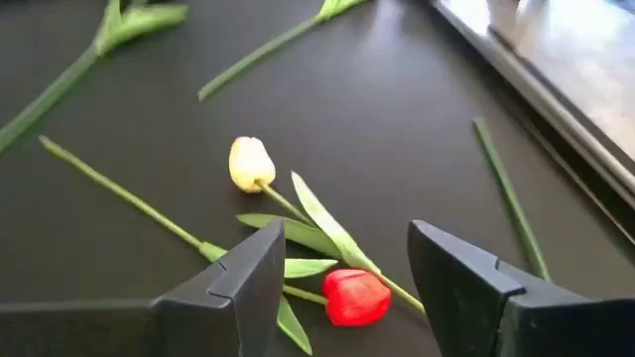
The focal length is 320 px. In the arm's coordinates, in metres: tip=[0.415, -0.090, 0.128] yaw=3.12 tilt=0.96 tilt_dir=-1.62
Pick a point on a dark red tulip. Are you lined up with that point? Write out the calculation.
Dark red tulip: at (355, 293)
Going straight down, the gripper lands at: (330, 313)
Error right in the picture ≈ 0.016 m
Error up in the picture ≈ 0.011 m
Picture right, in the arm's axes = (cos(yaw), sin(yaw)) = (cos(3.12), sin(3.12)) = (-1.000, 0.022)
Picture up, in the arm's axes = (-sin(yaw), cos(yaw)) = (-0.022, -1.000)
Move = error right × picture right + error up × picture up = 0.016 × (-1.000, 0.022) + 0.011 × (-0.022, -1.000) = (-0.016, -0.011) m
Target = tip + move = (0.415, -0.090) + (-0.016, -0.011) = (0.399, -0.101) m
Distance to move = √((-0.016)² + (-0.011)²) = 0.019 m
Lined up (within 0.02 m)? 0.019 < 0.02, so yes
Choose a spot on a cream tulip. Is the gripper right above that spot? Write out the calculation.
Cream tulip: at (252, 168)
Going straight down, the gripper lands at: (330, 313)
Error right in the picture ≈ -0.061 m
Error up in the picture ≈ 0.107 m
Picture right, in the arm's axes = (cos(yaw), sin(yaw)) = (cos(3.12), sin(3.12)) = (-1.000, 0.022)
Picture up, in the arm's axes = (-sin(yaw), cos(yaw)) = (-0.022, -1.000)
Move = error right × picture right + error up × picture up = -0.061 × (-1.000, 0.022) + 0.107 × (-0.022, -1.000) = (0.059, -0.108) m
Target = tip + move = (0.415, -0.090) + (0.059, -0.108) = (0.474, -0.198) m
Distance to move = √(0.059² + (-0.108)²) = 0.123 m
Lined up (within 0.02 m)? 0.123 ≥ 0.02, so no
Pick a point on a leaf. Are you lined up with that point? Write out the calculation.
Leaf: at (301, 233)
Going straight down, the gripper lands at: (330, 313)
Error right in the picture ≈ -0.021 m
Error up in the picture ≈ 0.060 m
Picture right, in the arm's axes = (cos(yaw), sin(yaw)) = (cos(3.12), sin(3.12)) = (-1.000, 0.022)
Picture up, in the arm's axes = (-sin(yaw), cos(yaw)) = (-0.022, -1.000)
Move = error right × picture right + error up × picture up = -0.021 × (-1.000, 0.022) + 0.060 × (-0.022, -1.000) = (0.020, -0.060) m
Target = tip + move = (0.415, -0.090) + (0.020, -0.060) = (0.435, -0.150) m
Distance to move = √(0.020² + (-0.060)²) = 0.063 m
Lined up (within 0.02 m)? 0.063 ≥ 0.02, so no
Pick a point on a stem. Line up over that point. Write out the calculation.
Stem: at (305, 26)
Going straight down, the gripper lands at: (330, 313)
Error right in the picture ≈ -0.029 m
Error up in the picture ≈ 0.342 m
Picture right, in the arm's axes = (cos(yaw), sin(yaw)) = (cos(3.12), sin(3.12)) = (-1.000, 0.022)
Picture up, in the arm's axes = (-sin(yaw), cos(yaw)) = (-0.022, -1.000)
Move = error right × picture right + error up × picture up = -0.029 × (-1.000, 0.022) + 0.342 × (-0.022, -1.000) = (0.021, -0.343) m
Target = tip + move = (0.415, -0.090) + (0.021, -0.343) = (0.436, -0.433) m
Distance to move = √(0.021² + (-0.343)²) = 0.344 m
Lined up before moving (within 0.02 m)? 0.344 ≥ 0.02, so no
